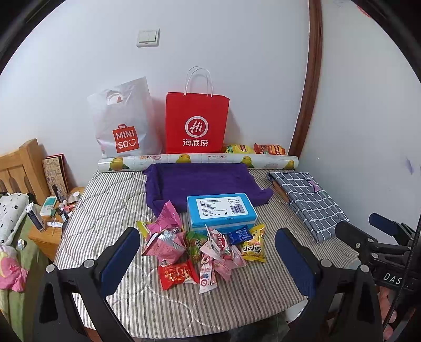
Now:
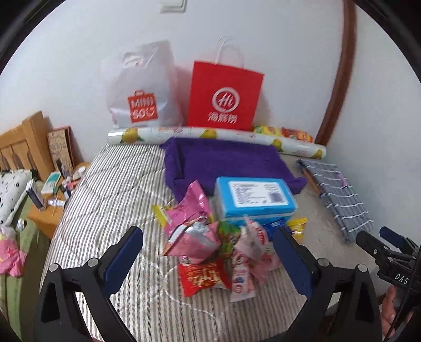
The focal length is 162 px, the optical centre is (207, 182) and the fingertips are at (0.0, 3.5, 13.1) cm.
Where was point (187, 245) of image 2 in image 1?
[160, 248]
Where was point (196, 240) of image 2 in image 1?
[167, 244]
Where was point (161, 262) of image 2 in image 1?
[145, 264]
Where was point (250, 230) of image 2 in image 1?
[210, 236]
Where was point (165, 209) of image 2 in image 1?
[146, 223]
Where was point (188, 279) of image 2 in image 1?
[165, 276]
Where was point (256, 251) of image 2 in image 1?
[216, 252]
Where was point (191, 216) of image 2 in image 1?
[165, 227]
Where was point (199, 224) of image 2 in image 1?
[167, 232]
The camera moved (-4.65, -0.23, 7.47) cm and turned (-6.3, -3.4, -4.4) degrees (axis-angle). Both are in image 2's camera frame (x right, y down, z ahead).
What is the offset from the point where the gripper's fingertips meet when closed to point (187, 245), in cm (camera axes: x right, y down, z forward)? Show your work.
Match in image 1: (160, 248)
Lens distortion: too large to triangulate
Estimated depth ~ 18.7 cm
Right of the camera ~ -2.5 cm
Down from the camera ~ 7.7 cm
Offset = (right, down, depth) - fingertips = (-2.5, 7.7, 18.7) - (0.0, 3.5, 13.1) = (-2.5, 4.2, 5.6) cm
If I closed now, would that point be between the fingertips? no
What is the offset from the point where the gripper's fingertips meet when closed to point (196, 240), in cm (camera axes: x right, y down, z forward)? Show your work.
Match in image 1: (167, 244)
Lens distortion: too large to triangulate
Estimated depth ~ 19.2 cm
Right of the camera ~ -1.3 cm
Down from the camera ~ 7.2 cm
Offset = (right, down, depth) - fingertips = (-1.3, 7.2, 19.2) - (0.0, 3.5, 13.1) = (-1.3, 3.7, 6.1) cm
If I closed now, would that point be between the fingertips? no
